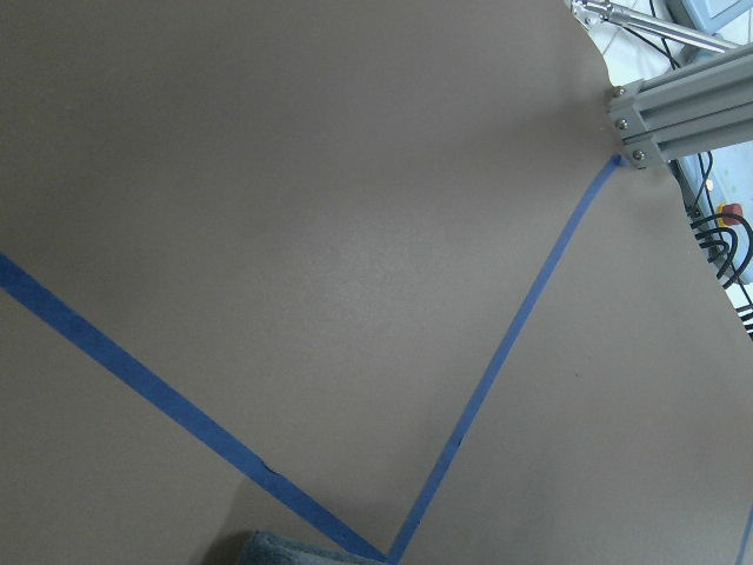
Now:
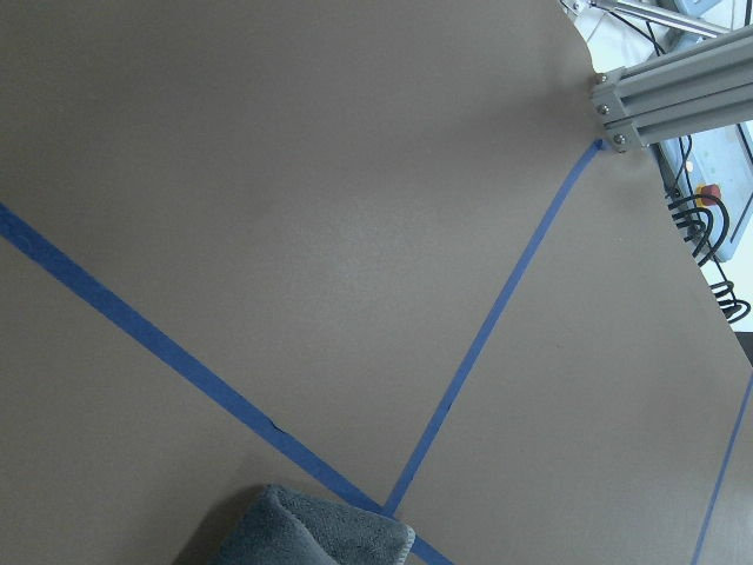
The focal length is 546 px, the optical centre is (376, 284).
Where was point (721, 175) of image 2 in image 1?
[743, 194]
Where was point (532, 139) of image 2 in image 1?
[546, 154]
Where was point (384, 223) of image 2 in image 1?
[387, 243]
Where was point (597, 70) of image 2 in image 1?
[613, 83]
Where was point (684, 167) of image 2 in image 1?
[704, 186]
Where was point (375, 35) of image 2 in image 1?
[379, 44]
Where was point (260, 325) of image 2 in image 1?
[251, 354]
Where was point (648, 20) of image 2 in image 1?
[664, 36]
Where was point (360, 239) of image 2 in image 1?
[362, 260]
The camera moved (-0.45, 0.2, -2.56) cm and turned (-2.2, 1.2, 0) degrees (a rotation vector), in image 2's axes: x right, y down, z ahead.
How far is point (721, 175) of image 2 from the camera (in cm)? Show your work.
Match in image 1: (743, 194)
Lens distortion: small
Without the rotation = (743, 194) rotated by (2.2, -1.2, 0) degrees = (729, 174)
Parallax in x = 729 − 721 = 8 px, too small to triangulate
Depth ≈ 77.8 cm
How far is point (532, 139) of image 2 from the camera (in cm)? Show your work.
Match in image 1: (546, 154)
Lens distortion: small
Without the rotation = (546, 154) rotated by (2.2, -1.2, 0) degrees = (535, 133)
Parallax in y = 133 − 139 = -6 px, too small to triangulate
Depth ≈ 42.3 cm
